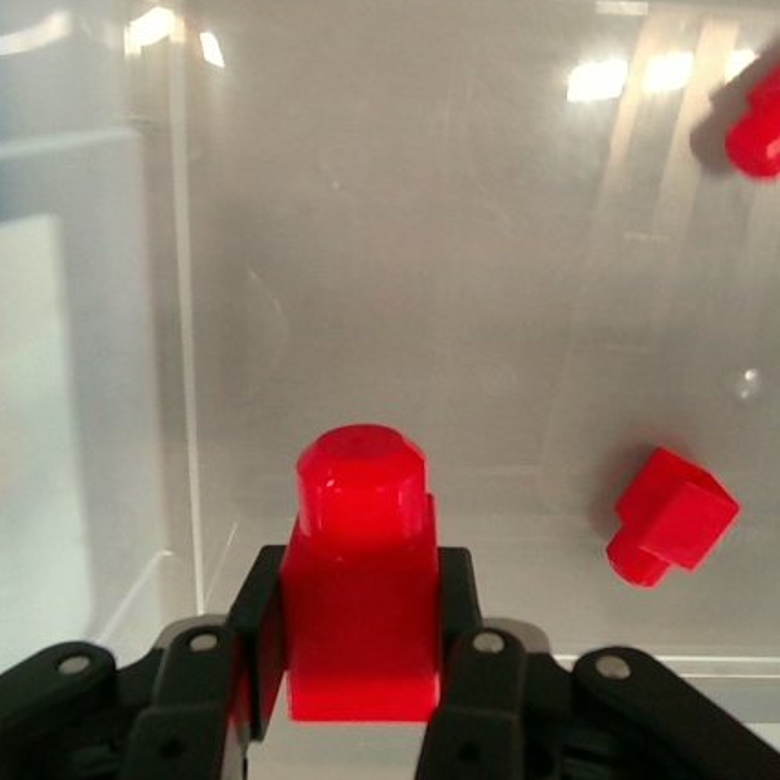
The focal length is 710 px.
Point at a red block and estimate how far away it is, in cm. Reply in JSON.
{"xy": [358, 577], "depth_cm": 13.4}
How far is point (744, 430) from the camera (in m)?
0.317
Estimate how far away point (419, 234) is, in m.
0.285
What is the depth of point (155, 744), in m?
0.087
